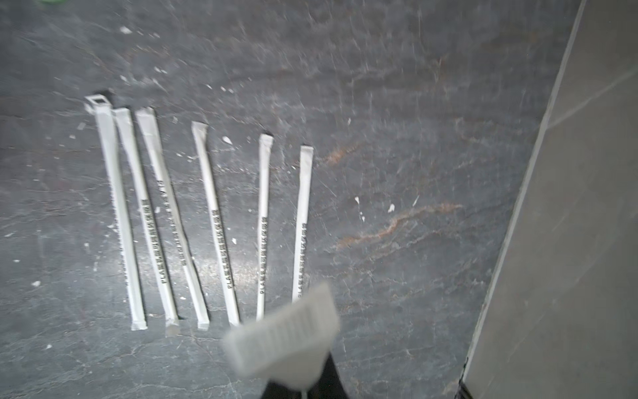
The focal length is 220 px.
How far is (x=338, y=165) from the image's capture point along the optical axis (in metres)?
0.264

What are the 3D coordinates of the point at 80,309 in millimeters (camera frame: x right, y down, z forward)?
(-249, 113, 245)

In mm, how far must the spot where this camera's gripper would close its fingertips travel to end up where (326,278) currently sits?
200

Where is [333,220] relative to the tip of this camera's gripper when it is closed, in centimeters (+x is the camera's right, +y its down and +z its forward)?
(3.2, -2.7, 18.0)

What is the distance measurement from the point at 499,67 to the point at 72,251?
1.725ft

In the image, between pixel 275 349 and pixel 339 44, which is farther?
pixel 339 44

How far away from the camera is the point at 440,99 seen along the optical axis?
27.0 centimetres

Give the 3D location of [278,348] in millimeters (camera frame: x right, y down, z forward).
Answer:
(-10, 47, 75)

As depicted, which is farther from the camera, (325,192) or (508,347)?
(508,347)

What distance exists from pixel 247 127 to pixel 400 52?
0.190 meters

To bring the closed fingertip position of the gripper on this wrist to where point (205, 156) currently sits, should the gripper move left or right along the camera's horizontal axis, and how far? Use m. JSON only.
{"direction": "left", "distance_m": 0.108}

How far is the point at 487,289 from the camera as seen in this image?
338 millimetres

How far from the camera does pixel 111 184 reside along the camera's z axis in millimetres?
227

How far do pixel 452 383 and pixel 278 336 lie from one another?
0.442 m

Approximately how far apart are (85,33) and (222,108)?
0.128 metres

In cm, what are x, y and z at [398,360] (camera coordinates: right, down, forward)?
(13.7, 22.5, 33.5)

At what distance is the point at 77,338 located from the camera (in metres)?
0.250

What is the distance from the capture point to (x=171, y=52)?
0.215 meters

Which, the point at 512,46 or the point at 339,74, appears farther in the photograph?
the point at 512,46

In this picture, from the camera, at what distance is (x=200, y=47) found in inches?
8.60

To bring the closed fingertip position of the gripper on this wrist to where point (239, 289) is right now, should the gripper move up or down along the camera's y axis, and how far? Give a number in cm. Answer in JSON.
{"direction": "down", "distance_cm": 5.0}

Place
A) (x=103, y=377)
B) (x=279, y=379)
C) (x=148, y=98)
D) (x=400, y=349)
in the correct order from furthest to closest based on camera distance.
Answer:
(x=400, y=349)
(x=103, y=377)
(x=148, y=98)
(x=279, y=379)

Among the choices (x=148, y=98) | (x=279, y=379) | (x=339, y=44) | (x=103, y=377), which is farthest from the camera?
(x=103, y=377)

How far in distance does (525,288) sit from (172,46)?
55.3 cm

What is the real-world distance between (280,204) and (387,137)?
5.84 inches

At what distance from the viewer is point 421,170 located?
0.283 meters

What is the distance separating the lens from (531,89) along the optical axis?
289mm
